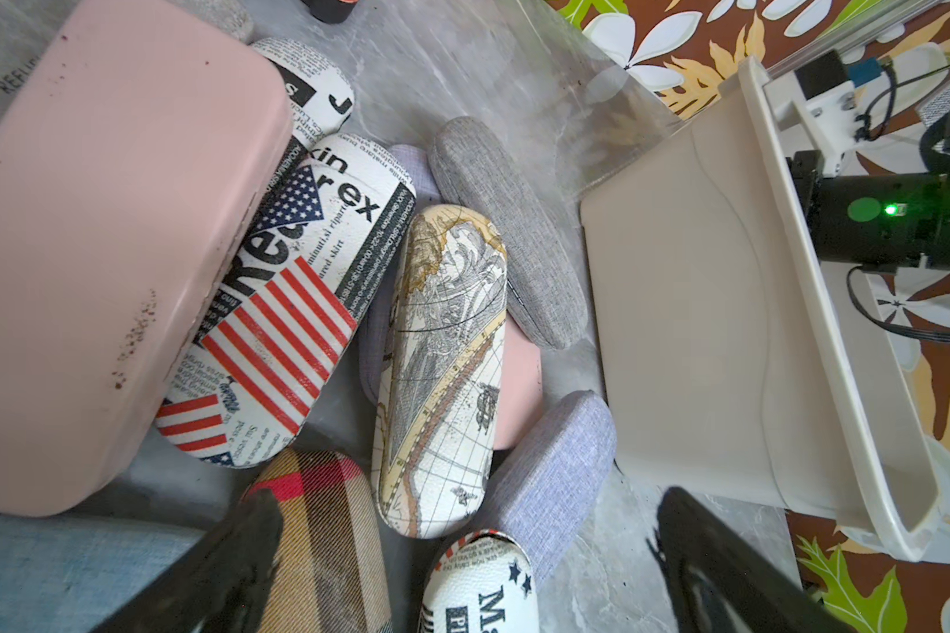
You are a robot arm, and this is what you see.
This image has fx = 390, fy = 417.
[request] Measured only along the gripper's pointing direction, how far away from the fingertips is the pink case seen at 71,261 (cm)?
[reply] 5.2
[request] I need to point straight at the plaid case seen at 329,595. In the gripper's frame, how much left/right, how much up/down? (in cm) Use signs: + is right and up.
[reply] (-5.7, -8.8)
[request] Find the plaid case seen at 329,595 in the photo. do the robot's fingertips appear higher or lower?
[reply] higher
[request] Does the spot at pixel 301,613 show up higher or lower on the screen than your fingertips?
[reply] lower
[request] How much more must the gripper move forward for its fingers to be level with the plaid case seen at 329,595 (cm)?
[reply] 2.7
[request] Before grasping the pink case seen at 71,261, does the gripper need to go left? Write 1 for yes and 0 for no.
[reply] 1
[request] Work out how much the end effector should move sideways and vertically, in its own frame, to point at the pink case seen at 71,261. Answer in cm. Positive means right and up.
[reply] (-12.6, 4.1)
